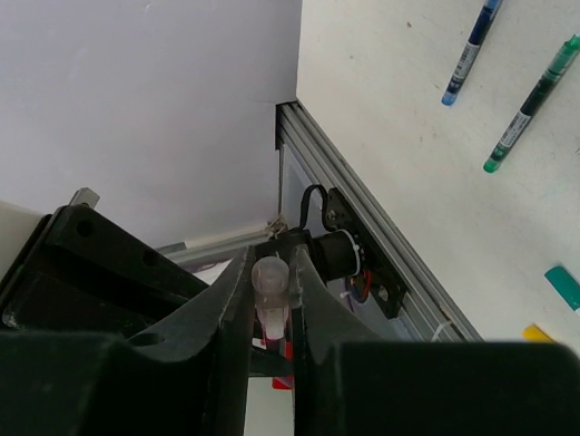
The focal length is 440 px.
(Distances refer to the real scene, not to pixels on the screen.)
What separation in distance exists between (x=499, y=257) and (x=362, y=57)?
0.270 m

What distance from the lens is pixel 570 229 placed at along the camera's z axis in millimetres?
290

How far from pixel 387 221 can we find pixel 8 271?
0.415 meters

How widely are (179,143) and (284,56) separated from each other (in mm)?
234

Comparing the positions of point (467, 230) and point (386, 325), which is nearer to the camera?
point (467, 230)

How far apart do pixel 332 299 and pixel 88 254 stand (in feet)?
0.452

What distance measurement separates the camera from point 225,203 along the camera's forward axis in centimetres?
88.8

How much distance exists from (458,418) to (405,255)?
1.625 ft

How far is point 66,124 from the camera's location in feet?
2.184

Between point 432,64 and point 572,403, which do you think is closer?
point 572,403

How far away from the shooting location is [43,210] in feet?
2.454

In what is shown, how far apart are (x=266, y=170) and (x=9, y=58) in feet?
1.504

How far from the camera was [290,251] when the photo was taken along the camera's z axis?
541 millimetres

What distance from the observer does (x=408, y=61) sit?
0.415 metres

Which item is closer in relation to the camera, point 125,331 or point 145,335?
point 145,335

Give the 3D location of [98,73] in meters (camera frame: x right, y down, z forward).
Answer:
(-0.281, -0.212, 0.632)

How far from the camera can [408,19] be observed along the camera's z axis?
1.312 feet

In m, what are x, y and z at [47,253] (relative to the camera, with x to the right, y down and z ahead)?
(-0.107, 0.016, 0.192)

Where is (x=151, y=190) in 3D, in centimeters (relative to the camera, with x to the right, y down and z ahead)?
(-25.4, -5.1, 80.2)

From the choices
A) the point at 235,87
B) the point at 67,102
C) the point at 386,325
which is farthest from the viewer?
the point at 235,87

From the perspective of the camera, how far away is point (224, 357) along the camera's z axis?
0.076 meters

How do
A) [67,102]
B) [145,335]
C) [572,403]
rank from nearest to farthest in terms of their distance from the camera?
[572,403] → [145,335] → [67,102]

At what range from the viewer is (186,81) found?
69.1 centimetres
